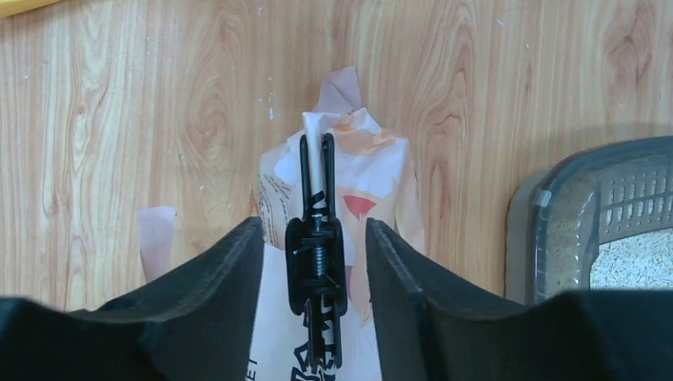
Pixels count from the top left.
Prompt: From the camera's point of view, which is nearer: the spot at (405,129) or the spot at (24,102)?
Response: spot at (24,102)

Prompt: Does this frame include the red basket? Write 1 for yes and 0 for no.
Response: 0

Prompt: Report the depth value at the spot at (590,134). I need it in centimeters.
Response: 39.9

Prompt: Which lies at the greater depth: the spot at (229,128) or the black clip? If it isn't there, say "none".
Response: spot at (229,128)

